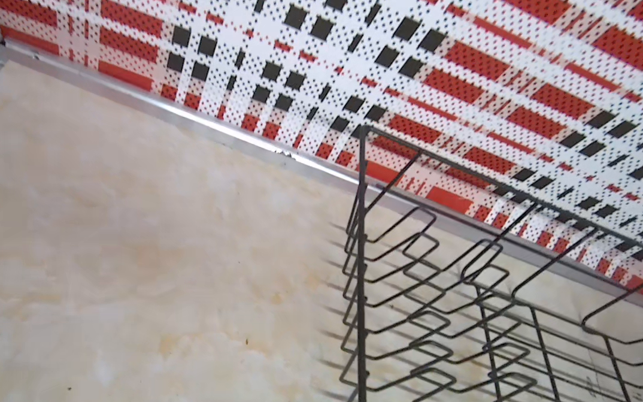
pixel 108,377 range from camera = 28 centimetres
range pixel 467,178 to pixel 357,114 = 19 centimetres
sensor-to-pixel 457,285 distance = 52 centimetres
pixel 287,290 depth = 40 centimetres
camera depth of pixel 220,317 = 35 centimetres
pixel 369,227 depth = 51 centimetres
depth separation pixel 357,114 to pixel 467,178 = 9 centimetres
